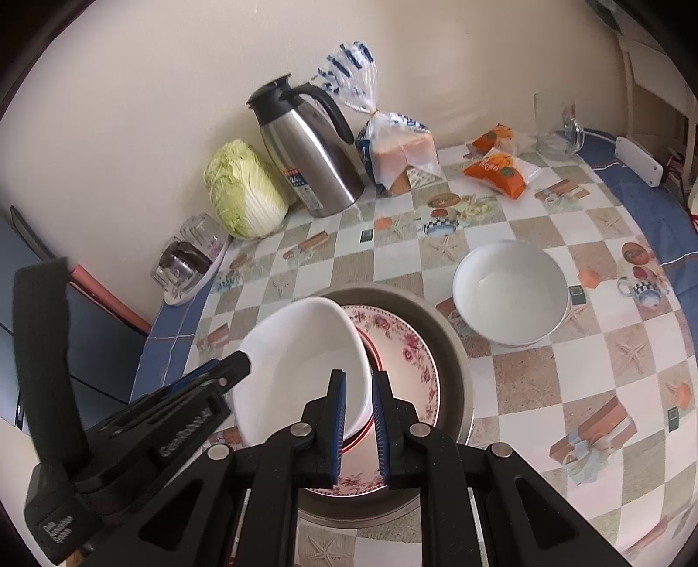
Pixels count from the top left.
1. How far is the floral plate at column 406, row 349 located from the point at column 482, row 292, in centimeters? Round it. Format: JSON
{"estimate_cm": 10}
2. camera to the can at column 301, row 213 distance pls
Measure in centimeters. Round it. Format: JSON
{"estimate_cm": null}
